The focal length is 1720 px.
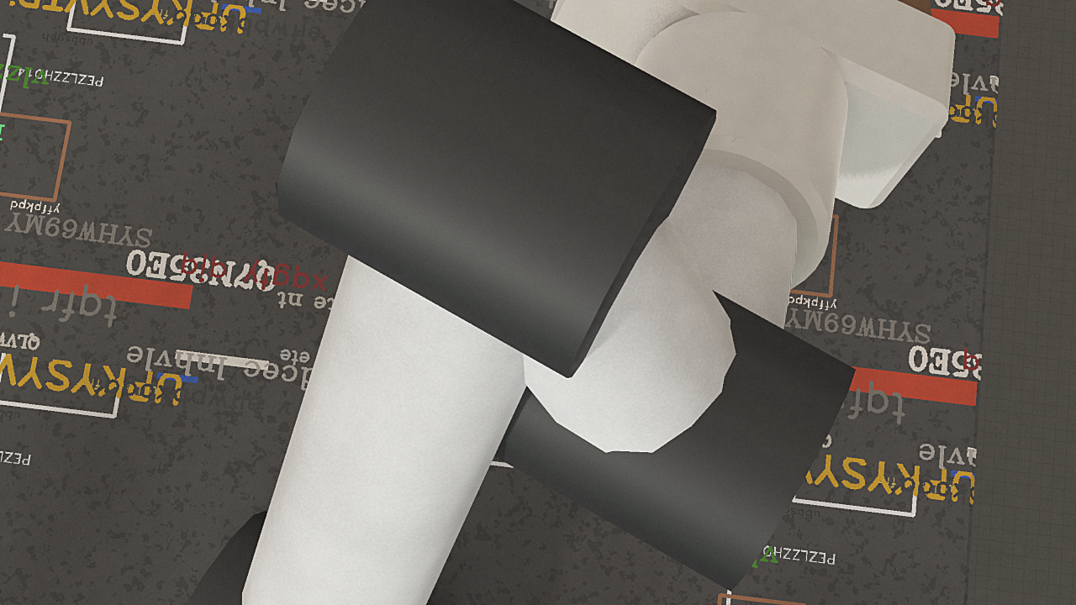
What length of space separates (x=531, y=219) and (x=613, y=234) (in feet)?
0.06

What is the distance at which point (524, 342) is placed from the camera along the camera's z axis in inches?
14.54

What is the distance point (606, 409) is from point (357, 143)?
3.90 inches

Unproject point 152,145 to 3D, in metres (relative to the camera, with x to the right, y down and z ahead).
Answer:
(-0.171, -0.070, 0.764)

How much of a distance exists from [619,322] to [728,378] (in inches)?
1.91

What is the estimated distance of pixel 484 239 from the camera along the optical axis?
354 mm

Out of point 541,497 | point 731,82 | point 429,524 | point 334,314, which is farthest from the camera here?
point 541,497

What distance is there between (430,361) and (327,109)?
0.07m

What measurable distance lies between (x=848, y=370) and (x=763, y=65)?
0.11 meters

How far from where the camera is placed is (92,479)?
72.9 centimetres

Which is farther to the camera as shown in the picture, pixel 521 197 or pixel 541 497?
pixel 541 497

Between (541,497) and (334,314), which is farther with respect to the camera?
(541,497)

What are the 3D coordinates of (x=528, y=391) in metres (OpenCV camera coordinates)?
(-0.002, 0.022, 0.432)

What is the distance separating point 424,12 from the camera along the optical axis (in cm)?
36.0

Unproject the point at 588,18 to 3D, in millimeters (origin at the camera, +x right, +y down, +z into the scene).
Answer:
(16, -89, 538)

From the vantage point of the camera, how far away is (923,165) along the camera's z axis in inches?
30.37

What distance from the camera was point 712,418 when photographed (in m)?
0.43

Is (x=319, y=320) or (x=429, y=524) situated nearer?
(x=429, y=524)

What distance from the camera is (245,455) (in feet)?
2.40

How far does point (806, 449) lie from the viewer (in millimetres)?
424

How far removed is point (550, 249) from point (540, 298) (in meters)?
0.01

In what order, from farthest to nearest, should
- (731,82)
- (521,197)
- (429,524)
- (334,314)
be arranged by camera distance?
1. (731,82)
2. (429,524)
3. (334,314)
4. (521,197)

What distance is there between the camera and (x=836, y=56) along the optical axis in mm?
533
